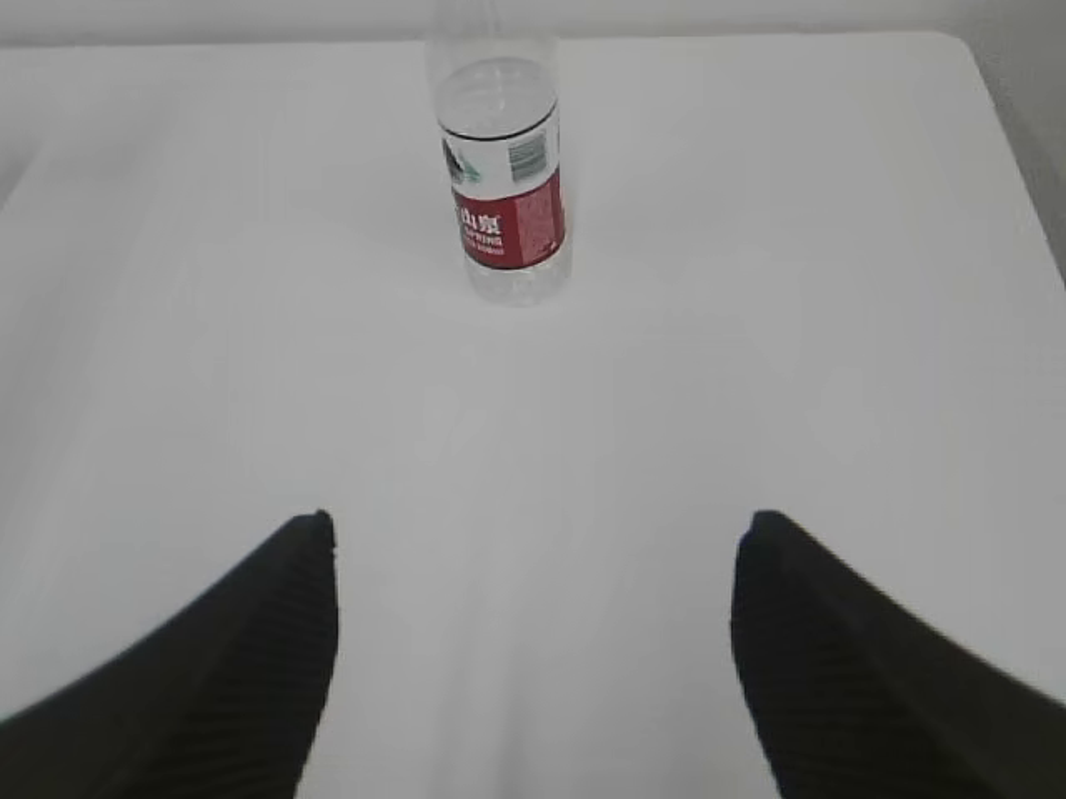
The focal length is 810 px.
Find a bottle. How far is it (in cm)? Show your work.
Pixel: (490, 62)
Endpoints: (444, 155), (559, 147)
Apparent size = √((559 − 444)² + (155 − 147)²) = 115 px
Real size ≈ 5.7 cm
Distance from the camera = focal length × real size ÷ apparent size = 810 × 5.7 ÷ 115 = 40.1 cm
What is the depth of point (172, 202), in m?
0.560
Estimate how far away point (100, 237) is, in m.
0.544
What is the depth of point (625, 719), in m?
0.341
